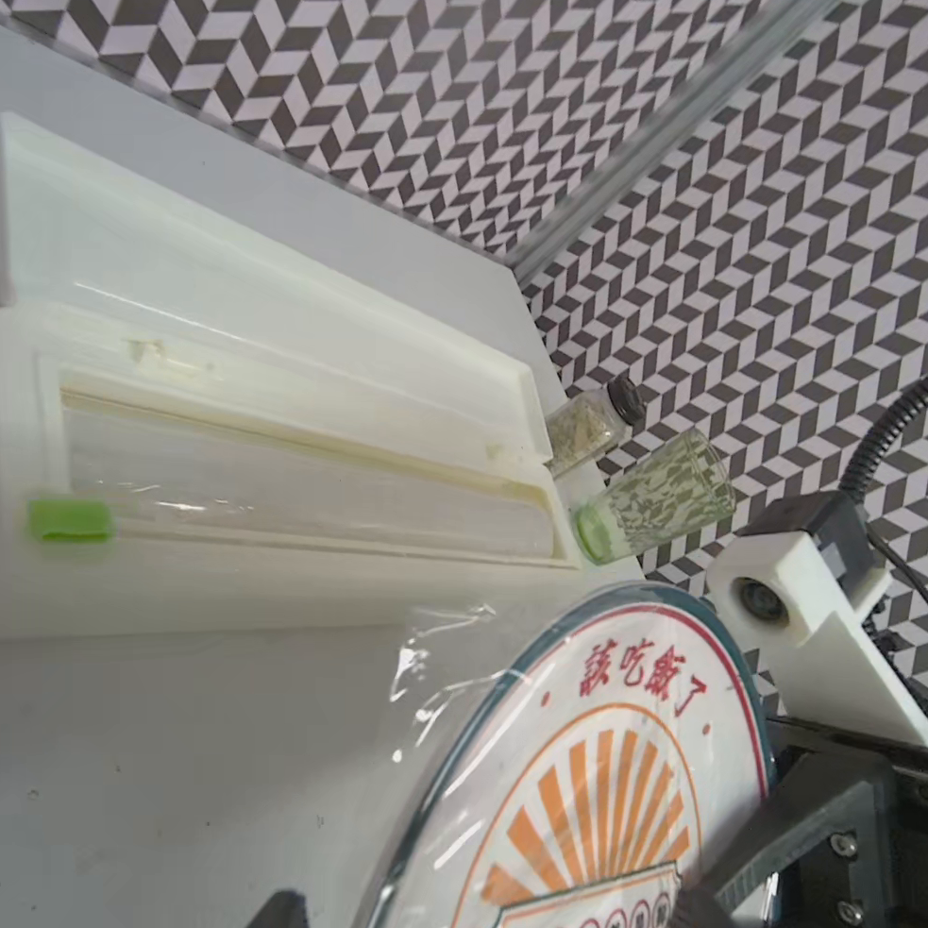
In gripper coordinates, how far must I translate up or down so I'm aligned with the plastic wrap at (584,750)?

1.0 inches down

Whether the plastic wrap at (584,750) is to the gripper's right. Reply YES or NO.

YES

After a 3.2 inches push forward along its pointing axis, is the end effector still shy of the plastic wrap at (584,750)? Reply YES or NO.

NO

